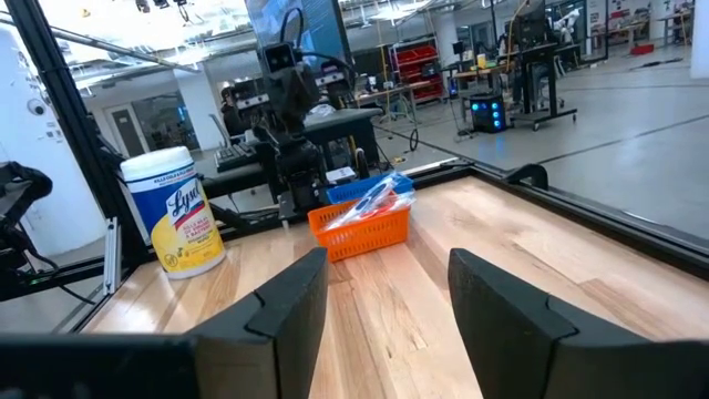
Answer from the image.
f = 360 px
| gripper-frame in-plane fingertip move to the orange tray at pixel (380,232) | right by 2.6 centimetres and down by 17.2 centimetres |
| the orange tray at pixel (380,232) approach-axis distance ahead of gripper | 38.2 centimetres |
